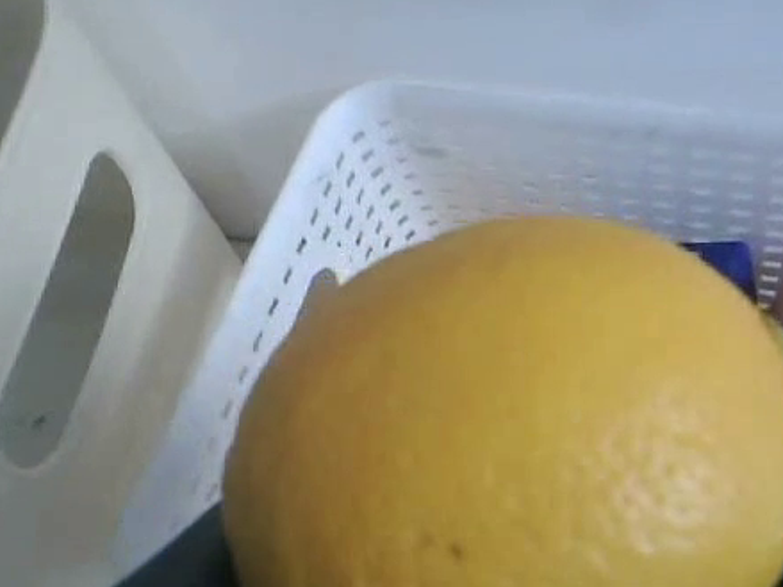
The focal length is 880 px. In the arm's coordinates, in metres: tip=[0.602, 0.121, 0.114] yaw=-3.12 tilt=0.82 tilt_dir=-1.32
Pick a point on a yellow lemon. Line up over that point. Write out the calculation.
Yellow lemon: at (514, 482)
Going straight down, the gripper lands at: (503, 549)
Offset right in the image: about 0.011 m
Offset up in the image: about -0.002 m
Image right, in the arm's axes = (cos(yaw), sin(yaw)) = (cos(-3.12), sin(-3.12)) = (-1.000, -0.022)
Image up, in the arm's axes = (-sin(yaw), cos(yaw)) = (0.022, -1.000)
Move = offset right * image right + offset up * image up = 0.011 * (-1.000, -0.022) + (-0.002) * (0.022, -1.000) = (-0.011, 0.002) m
Goal = tip + move = (0.602, 0.121) + (-0.011, 0.002) = (0.591, 0.123) m
Length of the move = sqrt((-0.011)^2 + 0.002^2) = 0.011 m
Lined up before moving (within 0.02 m)? 0.011 < 0.02, so yes
